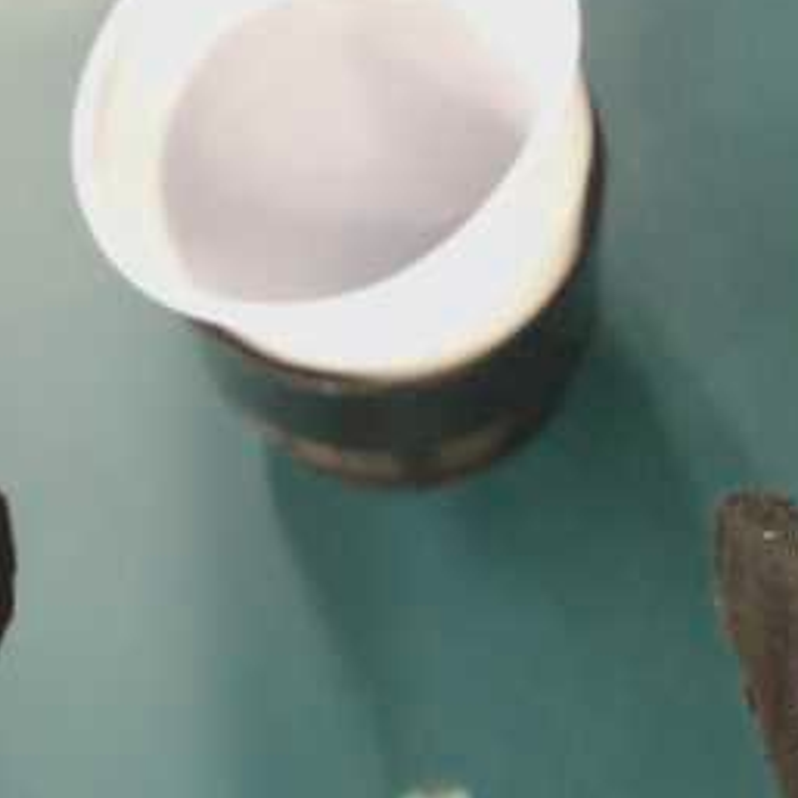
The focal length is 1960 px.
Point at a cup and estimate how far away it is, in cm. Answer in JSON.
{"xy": [340, 159], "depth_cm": 32.0}
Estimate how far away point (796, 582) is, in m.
0.106
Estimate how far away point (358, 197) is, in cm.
32.4
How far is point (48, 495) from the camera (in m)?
0.353
